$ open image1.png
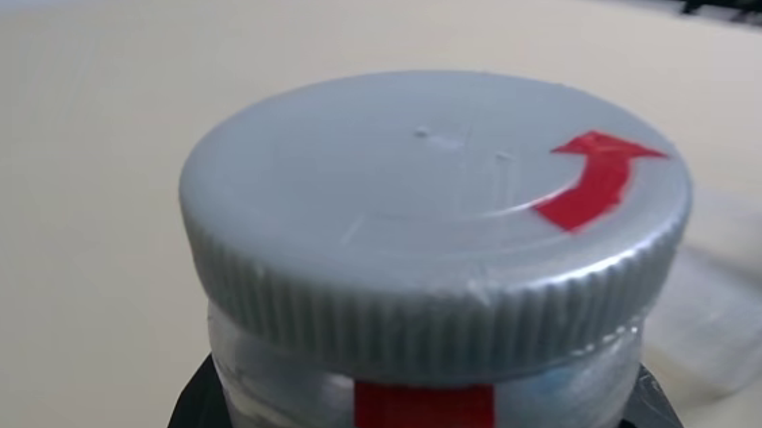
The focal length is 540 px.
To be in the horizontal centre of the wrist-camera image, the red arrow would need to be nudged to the left.
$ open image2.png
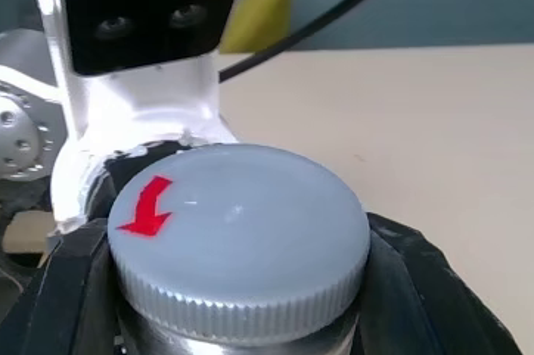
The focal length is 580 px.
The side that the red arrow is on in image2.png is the left.
